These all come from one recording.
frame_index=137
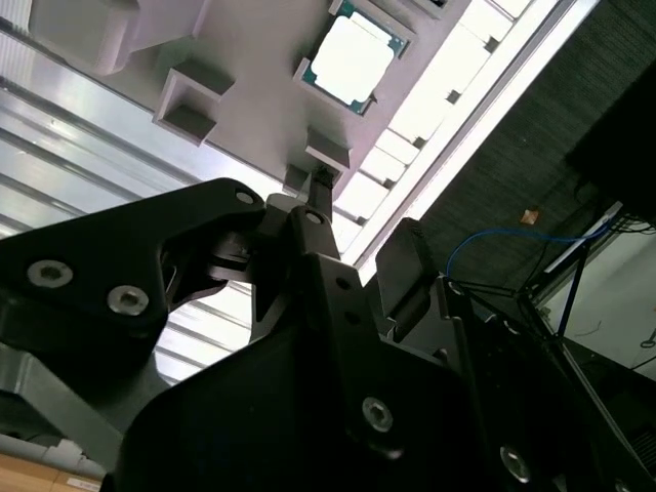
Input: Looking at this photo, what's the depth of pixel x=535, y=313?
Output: 1.205 m
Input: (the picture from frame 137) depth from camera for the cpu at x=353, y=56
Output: 0.256 m
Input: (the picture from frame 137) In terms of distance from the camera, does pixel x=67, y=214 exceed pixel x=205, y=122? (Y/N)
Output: Y
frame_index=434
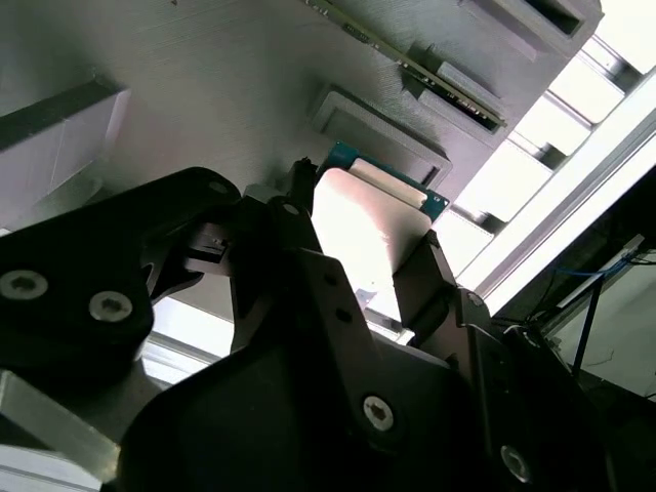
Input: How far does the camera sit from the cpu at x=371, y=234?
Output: 0.144 m
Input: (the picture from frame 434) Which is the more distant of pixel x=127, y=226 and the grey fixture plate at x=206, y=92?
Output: The grey fixture plate at x=206, y=92
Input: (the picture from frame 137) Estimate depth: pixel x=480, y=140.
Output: 0.304 m
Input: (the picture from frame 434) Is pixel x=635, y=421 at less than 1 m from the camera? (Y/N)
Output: N
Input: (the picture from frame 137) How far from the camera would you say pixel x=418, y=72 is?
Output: 0.274 m
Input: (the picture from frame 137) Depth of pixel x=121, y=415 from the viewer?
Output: 0.062 m
